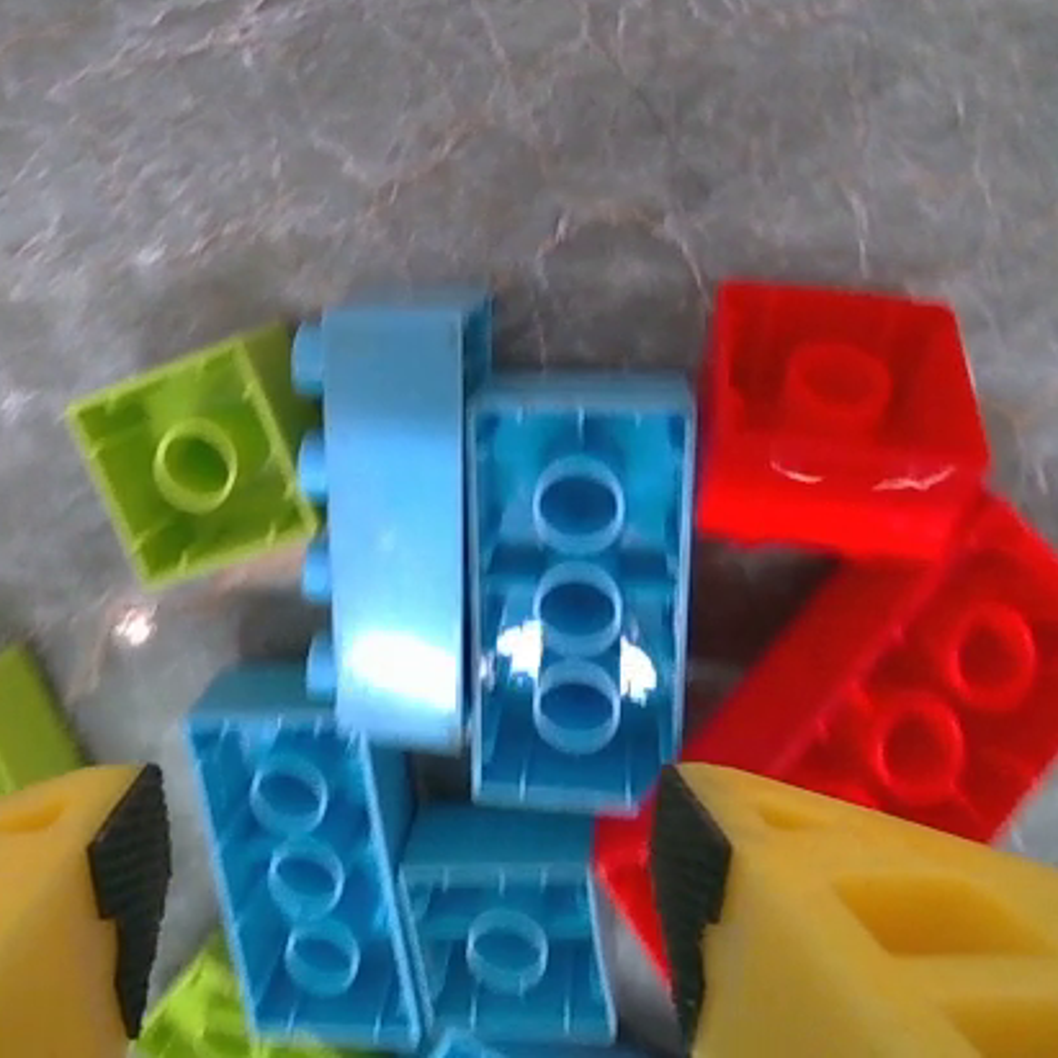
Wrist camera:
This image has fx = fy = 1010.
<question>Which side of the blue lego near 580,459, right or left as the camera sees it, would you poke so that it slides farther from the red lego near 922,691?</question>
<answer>Right</answer>
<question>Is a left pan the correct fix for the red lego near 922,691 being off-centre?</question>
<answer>No</answer>
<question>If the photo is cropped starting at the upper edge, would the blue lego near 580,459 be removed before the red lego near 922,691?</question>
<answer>Yes</answer>
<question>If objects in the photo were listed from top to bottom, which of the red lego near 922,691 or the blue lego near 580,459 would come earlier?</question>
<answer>The blue lego</answer>
